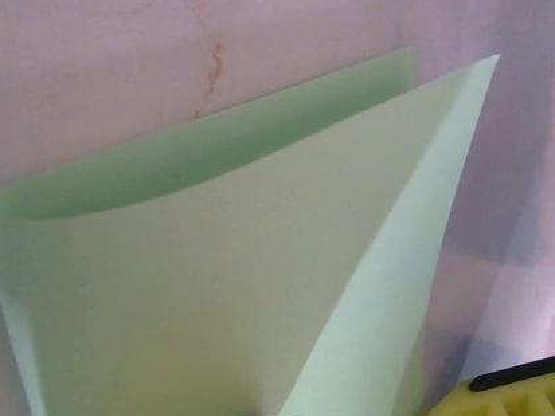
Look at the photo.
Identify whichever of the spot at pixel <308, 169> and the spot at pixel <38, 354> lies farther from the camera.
the spot at pixel <308, 169>

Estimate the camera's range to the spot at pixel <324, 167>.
97 millimeters

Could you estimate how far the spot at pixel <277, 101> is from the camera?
87 millimeters

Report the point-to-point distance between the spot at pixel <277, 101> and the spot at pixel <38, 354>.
52 millimeters

